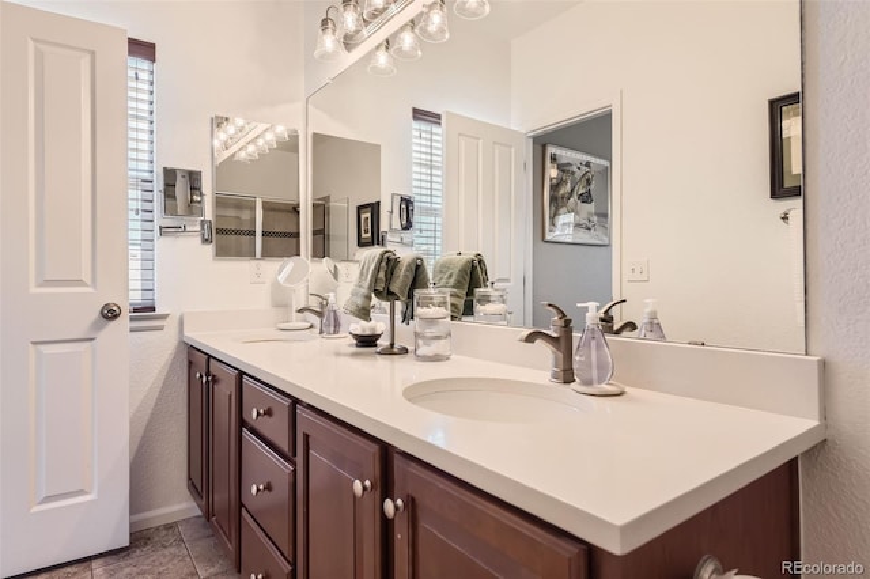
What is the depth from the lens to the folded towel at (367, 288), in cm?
160.4
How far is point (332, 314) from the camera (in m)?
2.066
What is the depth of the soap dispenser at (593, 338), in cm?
99.9
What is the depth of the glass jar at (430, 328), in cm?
143.3
